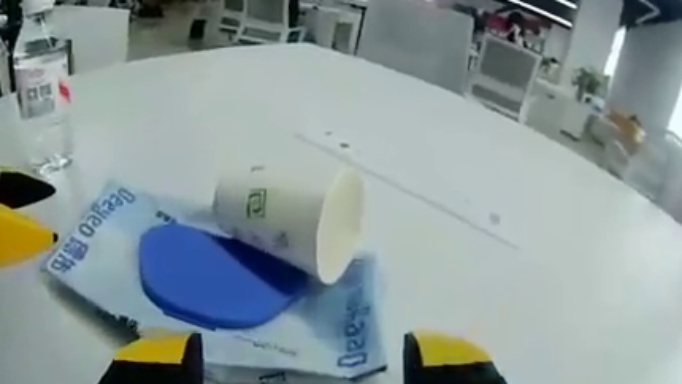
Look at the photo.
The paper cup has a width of six centimetres.
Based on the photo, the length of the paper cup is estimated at nine centimetres.
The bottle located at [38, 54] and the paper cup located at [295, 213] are twenty-five centimetres apart.
